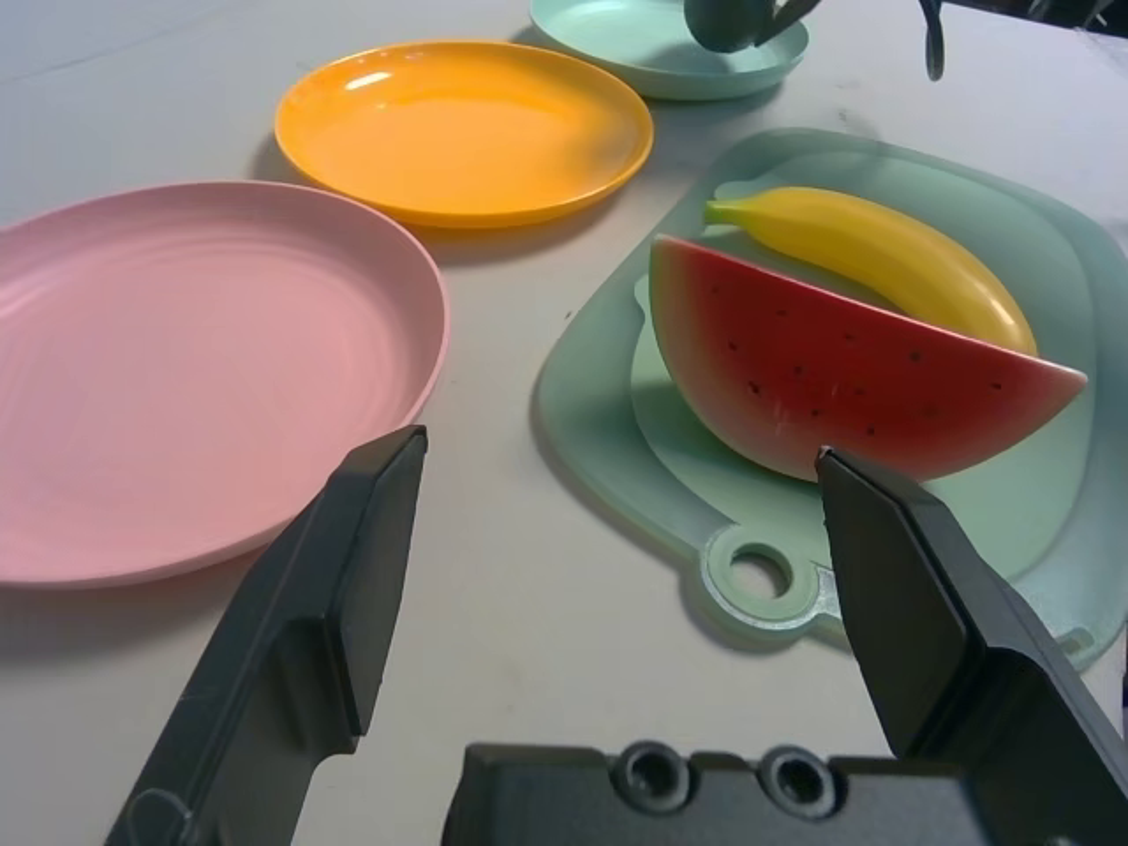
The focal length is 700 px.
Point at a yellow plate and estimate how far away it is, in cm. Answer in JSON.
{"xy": [445, 133], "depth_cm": 39.1}
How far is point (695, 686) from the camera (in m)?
0.18
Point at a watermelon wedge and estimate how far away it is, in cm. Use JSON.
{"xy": [794, 369], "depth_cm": 20.9}
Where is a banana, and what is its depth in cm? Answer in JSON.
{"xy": [852, 237], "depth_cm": 31.5}
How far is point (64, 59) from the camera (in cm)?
42.7
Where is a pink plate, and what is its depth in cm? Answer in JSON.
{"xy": [208, 339], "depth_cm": 26.2}
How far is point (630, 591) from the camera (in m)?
0.20
